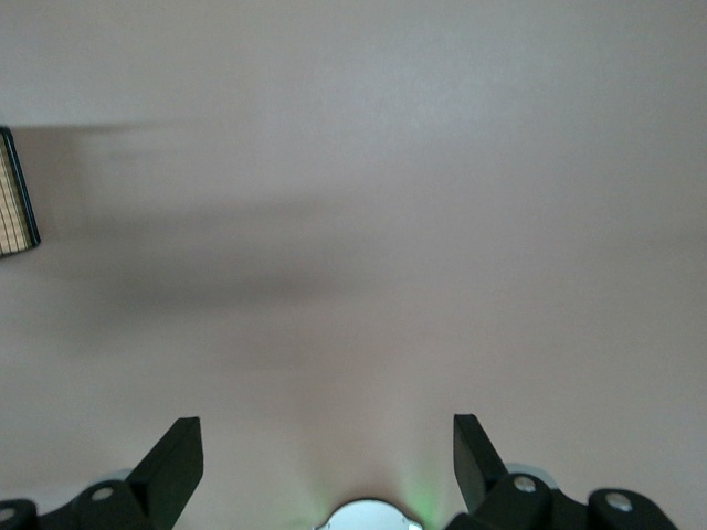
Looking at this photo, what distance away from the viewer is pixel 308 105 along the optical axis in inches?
21.49

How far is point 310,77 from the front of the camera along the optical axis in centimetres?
53.7

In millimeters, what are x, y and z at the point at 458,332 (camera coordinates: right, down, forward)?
(152, 98, 635)

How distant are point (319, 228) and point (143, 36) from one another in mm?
321

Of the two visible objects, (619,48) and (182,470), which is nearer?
(182,470)

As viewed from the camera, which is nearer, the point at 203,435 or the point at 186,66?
the point at 186,66

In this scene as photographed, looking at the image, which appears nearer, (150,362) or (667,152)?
(667,152)

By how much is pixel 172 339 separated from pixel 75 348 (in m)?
0.151

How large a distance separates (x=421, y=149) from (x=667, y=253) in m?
0.384

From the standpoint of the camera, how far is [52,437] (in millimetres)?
684

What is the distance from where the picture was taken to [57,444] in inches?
27.11

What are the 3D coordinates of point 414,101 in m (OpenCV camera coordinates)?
(0.075, -0.212, 0.545)

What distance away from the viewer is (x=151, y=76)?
0.535m

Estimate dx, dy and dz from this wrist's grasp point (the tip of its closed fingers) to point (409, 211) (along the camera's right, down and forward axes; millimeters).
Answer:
(83, -135, 420)

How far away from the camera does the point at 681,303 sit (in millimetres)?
624

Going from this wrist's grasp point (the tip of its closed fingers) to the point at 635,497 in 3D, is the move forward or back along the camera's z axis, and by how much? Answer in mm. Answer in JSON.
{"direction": "back", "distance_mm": 69}

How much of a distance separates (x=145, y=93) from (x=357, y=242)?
334 millimetres

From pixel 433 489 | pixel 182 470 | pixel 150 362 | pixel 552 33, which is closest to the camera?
pixel 182 470

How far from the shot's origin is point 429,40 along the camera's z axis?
1.723 feet

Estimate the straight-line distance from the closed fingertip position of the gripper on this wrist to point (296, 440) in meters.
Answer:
0.575

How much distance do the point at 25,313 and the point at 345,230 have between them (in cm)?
48.8

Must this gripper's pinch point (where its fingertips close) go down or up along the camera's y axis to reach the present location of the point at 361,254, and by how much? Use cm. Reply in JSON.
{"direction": "up", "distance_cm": 7.7}

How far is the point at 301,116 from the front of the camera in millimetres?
550

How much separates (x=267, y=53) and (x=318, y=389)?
18.79 inches

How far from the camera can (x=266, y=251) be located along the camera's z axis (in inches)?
23.61

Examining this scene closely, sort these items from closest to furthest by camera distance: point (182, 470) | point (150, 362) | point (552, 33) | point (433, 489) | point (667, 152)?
1. point (182, 470)
2. point (552, 33)
3. point (667, 152)
4. point (150, 362)
5. point (433, 489)

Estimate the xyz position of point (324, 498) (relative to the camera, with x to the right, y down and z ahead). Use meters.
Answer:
(-0.055, 0.394, 0.722)
